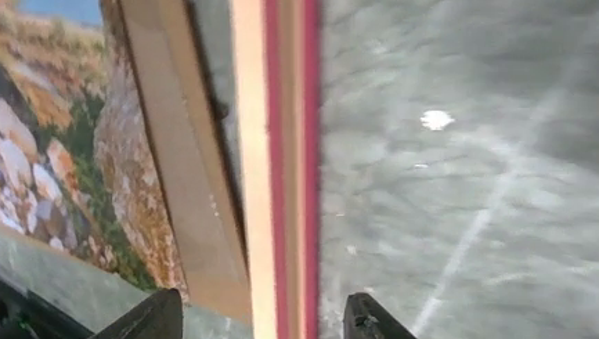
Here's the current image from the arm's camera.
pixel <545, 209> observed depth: 178 millimetres
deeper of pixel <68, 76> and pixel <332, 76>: pixel <68, 76>
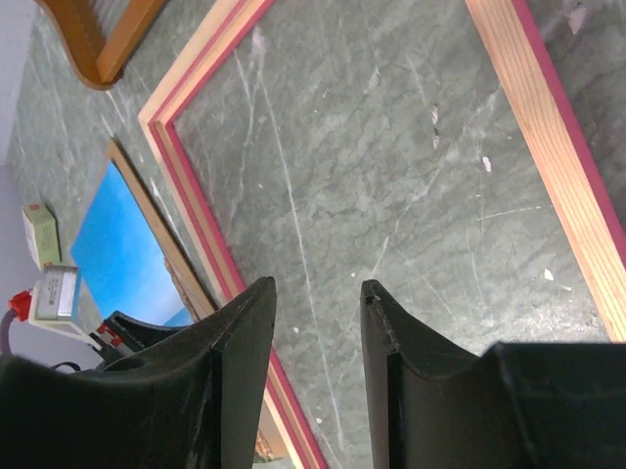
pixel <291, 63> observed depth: 290 millimetres
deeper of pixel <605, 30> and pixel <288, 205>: pixel <288, 205>
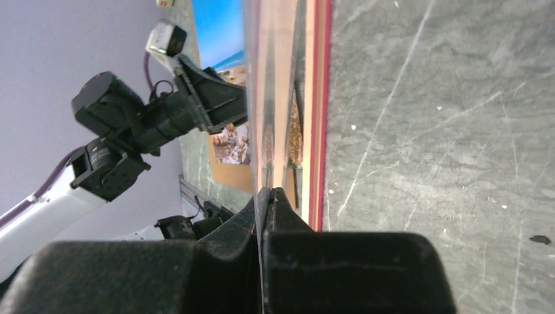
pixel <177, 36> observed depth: 378 millimetres
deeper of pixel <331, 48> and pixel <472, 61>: pixel <331, 48>
